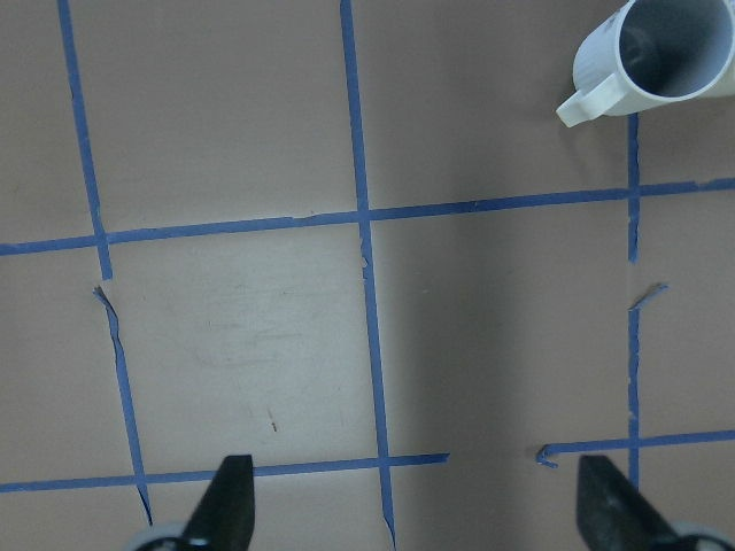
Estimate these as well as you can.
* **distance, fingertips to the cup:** 44.3 cm
